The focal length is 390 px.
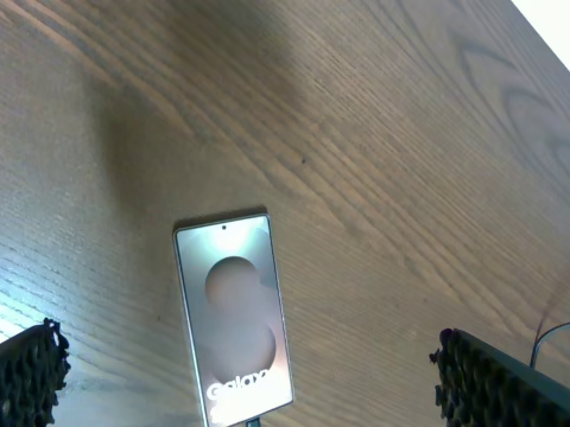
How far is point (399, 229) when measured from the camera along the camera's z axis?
1.289 feet

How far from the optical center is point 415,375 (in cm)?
40.5

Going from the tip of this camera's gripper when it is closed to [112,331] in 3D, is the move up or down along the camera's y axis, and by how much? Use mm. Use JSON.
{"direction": "down", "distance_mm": 50}

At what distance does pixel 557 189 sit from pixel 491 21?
23.3 centimetres

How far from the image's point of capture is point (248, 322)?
30.5cm

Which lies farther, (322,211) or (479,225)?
(479,225)

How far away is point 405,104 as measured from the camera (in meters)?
0.396

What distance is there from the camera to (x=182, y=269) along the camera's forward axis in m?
0.281

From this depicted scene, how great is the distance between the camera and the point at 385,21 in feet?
1.254

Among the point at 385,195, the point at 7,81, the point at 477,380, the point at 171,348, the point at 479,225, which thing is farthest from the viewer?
the point at 479,225

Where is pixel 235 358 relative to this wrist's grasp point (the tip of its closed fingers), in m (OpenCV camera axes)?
(-0.031, 0.081, 0.207)

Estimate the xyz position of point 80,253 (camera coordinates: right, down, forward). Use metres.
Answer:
(-0.140, 0.027, 0.254)

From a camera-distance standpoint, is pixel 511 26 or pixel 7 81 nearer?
pixel 7 81

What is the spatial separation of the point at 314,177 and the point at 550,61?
39.4 centimetres

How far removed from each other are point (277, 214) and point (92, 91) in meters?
0.167

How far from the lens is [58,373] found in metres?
0.091

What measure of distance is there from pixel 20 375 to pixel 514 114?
0.544 meters

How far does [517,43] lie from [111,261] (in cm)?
51.6

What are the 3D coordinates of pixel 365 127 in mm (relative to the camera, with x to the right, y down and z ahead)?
(75, -81, 371)

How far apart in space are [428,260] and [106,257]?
31.3cm

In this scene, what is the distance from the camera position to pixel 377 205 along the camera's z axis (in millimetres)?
379

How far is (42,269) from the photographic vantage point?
0.243m

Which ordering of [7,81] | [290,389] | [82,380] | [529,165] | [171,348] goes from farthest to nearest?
[529,165], [290,389], [171,348], [82,380], [7,81]

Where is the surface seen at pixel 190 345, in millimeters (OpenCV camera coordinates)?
(-73, 102, 292)

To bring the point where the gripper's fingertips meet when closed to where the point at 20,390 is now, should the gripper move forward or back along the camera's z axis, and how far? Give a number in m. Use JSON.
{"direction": "back", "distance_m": 0.020}

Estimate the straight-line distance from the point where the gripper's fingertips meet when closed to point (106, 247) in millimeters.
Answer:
205

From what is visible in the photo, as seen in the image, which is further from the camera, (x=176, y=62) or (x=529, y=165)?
(x=529, y=165)
